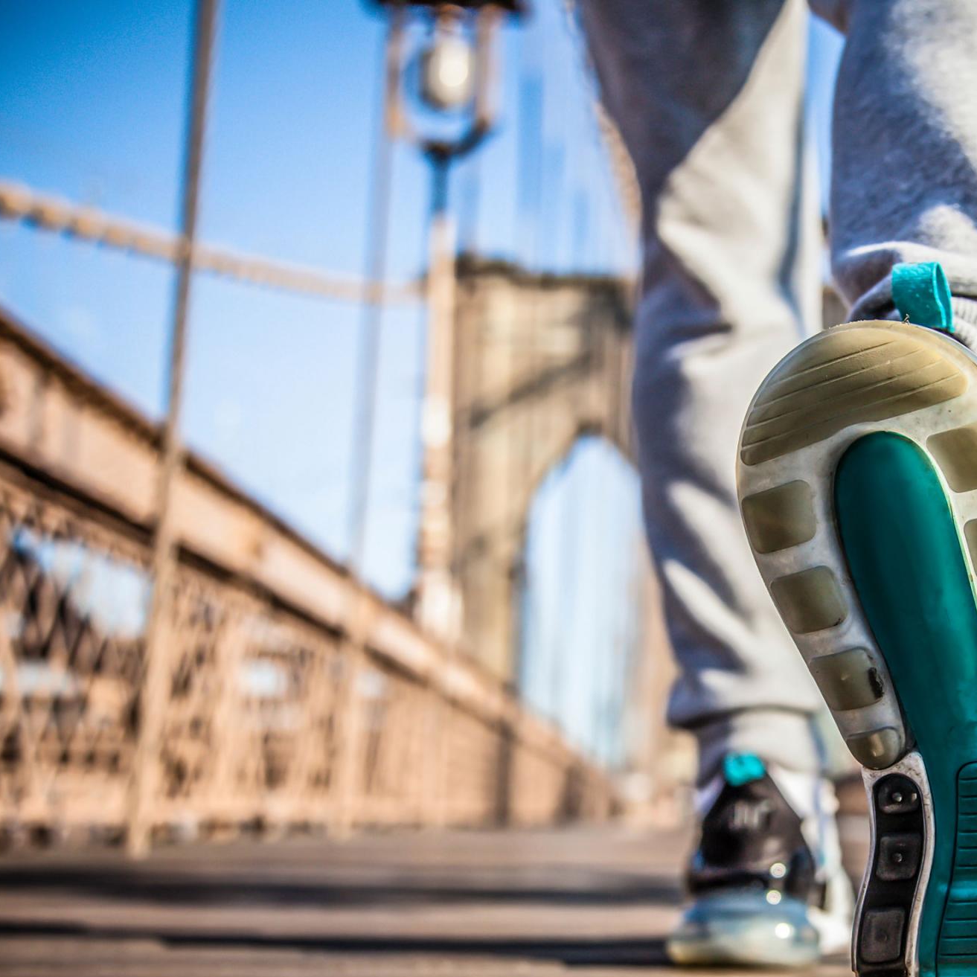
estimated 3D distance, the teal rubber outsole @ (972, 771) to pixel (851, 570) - 8.3 centimetres
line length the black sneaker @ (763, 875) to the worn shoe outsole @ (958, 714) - 43.1 centimetres
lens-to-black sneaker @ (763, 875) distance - 117.4 centimetres
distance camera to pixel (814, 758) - 124.6 centimetres
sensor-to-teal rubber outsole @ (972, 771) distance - 75.7 centimetres
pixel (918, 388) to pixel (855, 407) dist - 2.3 centimetres
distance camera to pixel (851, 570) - 77.3 centimetres
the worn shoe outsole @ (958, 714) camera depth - 75.9 centimetres
